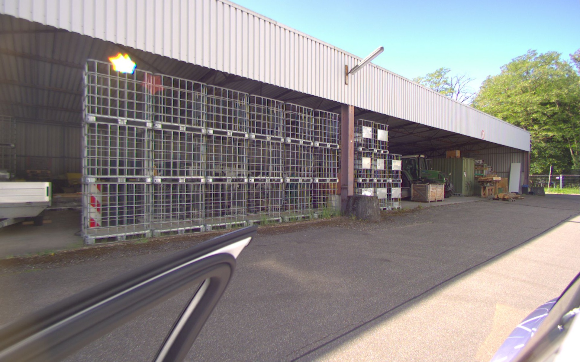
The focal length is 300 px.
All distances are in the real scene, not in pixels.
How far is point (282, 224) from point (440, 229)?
434 centimetres

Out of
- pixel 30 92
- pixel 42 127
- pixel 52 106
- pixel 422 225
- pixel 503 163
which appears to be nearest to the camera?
pixel 422 225

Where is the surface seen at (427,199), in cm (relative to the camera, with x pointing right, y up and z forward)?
(781, -116, 1650)

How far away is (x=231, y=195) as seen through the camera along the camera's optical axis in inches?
304

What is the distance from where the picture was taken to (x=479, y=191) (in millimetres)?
23863

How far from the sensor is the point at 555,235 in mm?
7594

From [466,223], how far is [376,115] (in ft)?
37.3

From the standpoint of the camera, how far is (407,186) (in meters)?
19.0

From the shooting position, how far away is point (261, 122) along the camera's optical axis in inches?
367

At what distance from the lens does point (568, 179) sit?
116 ft

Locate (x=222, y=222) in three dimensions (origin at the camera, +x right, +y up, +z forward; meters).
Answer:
(-1.59, -1.10, 7.54)

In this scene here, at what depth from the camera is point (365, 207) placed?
32.4 feet

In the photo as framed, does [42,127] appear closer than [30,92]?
No

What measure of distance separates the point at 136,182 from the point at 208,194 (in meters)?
2.67

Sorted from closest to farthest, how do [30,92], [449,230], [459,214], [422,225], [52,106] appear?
[449,230] → [422,225] → [459,214] → [30,92] → [52,106]

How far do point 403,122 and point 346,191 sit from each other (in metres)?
13.4

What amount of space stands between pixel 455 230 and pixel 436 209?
5.32 m

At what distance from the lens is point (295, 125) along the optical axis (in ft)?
33.9

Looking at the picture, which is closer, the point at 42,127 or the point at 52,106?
the point at 52,106

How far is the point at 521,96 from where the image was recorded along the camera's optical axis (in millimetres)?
33602

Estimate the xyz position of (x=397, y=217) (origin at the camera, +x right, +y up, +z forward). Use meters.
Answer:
(3.84, -1.32, 10.31)

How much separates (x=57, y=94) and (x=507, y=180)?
3032 cm

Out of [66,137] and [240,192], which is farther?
[66,137]
